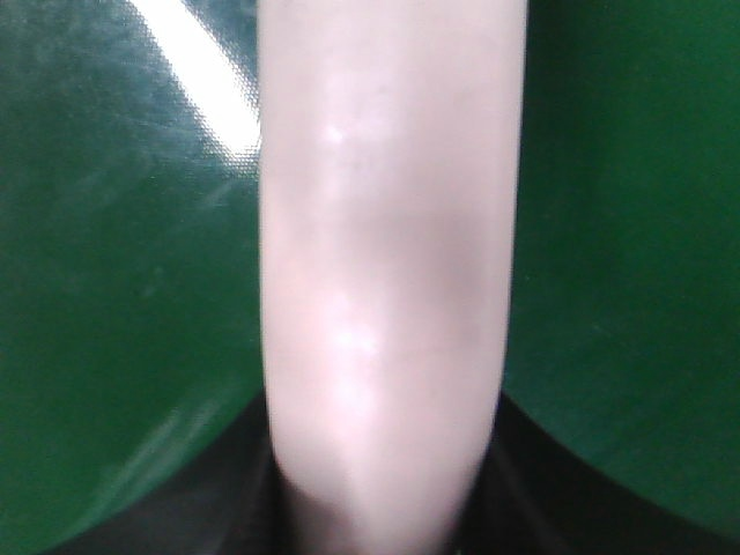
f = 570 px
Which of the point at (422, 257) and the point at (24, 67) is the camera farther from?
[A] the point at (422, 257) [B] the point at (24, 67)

[B] the point at (24, 67)

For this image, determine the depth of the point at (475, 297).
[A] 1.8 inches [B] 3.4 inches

[B] 3.4 inches

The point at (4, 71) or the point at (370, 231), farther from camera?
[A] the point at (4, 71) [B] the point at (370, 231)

[A] the point at (4, 71)

